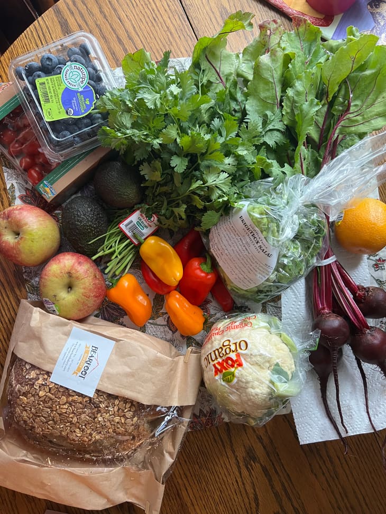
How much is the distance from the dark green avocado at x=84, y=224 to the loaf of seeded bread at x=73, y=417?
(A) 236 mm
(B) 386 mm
(A) 236 mm
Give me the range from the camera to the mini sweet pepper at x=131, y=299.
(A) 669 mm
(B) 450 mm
(A) 669 mm
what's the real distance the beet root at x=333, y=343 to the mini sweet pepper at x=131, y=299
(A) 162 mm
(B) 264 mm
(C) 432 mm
(B) 264 mm
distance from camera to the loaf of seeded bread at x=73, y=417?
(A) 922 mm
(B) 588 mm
(B) 588 mm
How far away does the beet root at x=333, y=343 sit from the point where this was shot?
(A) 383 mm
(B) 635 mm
(B) 635 mm
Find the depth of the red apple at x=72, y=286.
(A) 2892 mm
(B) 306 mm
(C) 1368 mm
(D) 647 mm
(D) 647 mm
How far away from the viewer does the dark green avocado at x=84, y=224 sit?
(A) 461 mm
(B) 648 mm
(B) 648 mm
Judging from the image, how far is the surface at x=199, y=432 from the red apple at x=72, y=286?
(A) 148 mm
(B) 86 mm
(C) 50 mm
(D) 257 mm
(D) 257 mm
